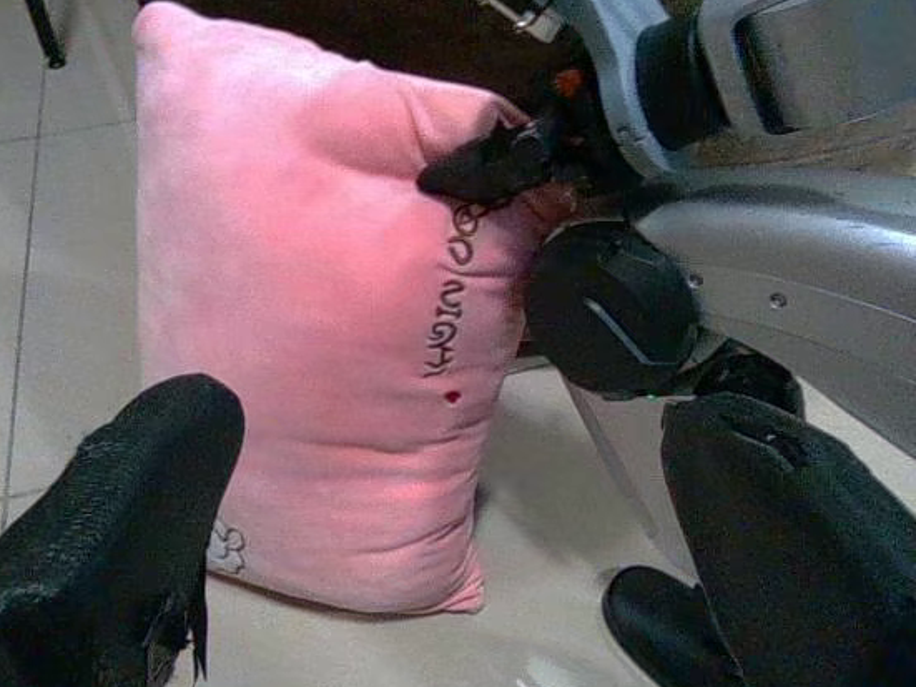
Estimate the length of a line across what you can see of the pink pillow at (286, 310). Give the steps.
Real span: about 22.5 cm
Edges: (140, 285), (512, 350)
Span in pixels = sqrt((512 - 140)^2 + (350 - 285)^2) = 378 px
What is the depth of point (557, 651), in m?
0.513
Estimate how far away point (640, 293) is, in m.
0.286
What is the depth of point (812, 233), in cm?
24.0
